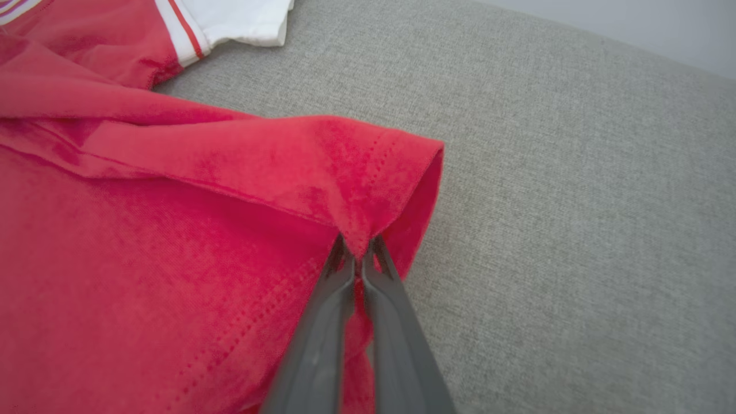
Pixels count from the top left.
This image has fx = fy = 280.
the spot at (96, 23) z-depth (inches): 6.0
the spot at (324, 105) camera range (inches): 5.6
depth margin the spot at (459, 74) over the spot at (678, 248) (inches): 1.6
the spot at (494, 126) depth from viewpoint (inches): 5.4
